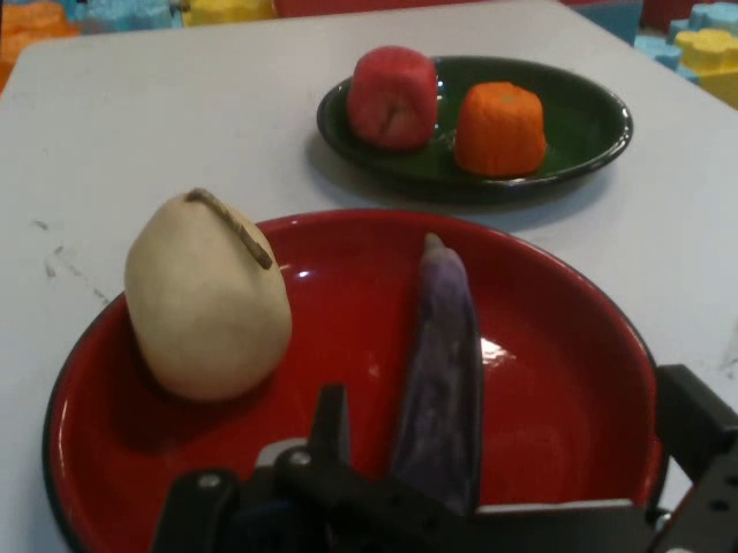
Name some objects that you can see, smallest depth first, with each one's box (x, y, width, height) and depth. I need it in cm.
- purple eggplant: [390, 234, 93, 281], 24.4 cm
- beige pear: [125, 189, 167, 212], 27.5 cm
- red plate: [44, 211, 618, 342], 31.5 cm
- orange pumpkin: [454, 82, 93, 95], 46.0 cm
- red apple: [347, 46, 90, 104], 49.1 cm
- green oval plate: [317, 56, 316, 143], 51.2 cm
- orange plastic block: [0, 1, 81, 62], 99.2 cm
- yellow plastic block: [675, 29, 63, 79], 127.6 cm
- blue plastic block: [634, 36, 47, 34], 128.6 cm
- blue plastic block: [667, 20, 24, 24], 149.8 cm

